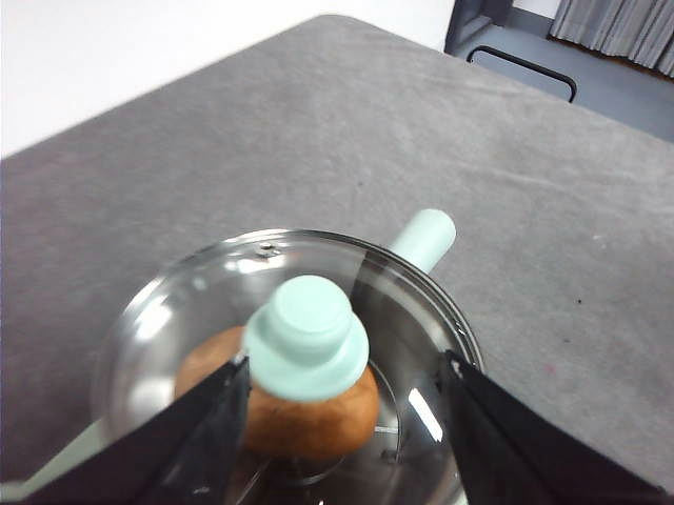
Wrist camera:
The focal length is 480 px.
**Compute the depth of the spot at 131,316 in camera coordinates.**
0.204 metres.

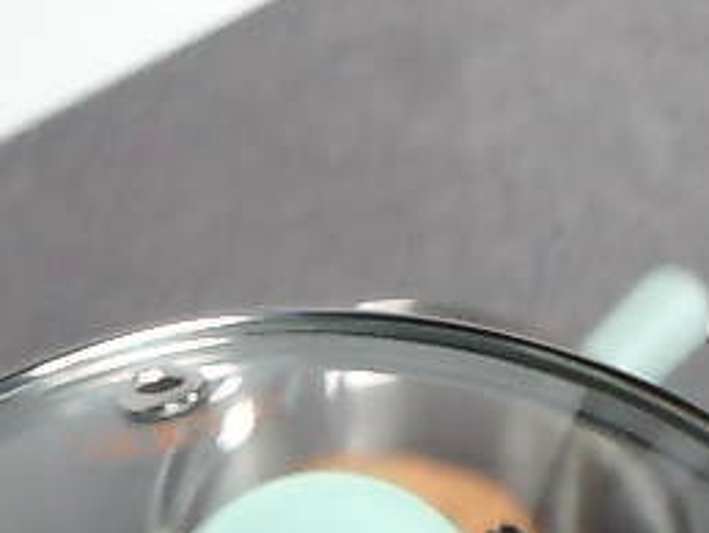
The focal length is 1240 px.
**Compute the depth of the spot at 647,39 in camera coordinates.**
0.836 metres.

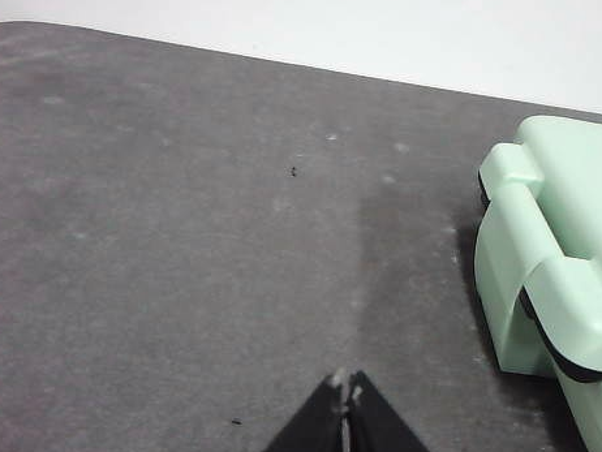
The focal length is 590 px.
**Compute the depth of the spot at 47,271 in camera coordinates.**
0.326 metres.

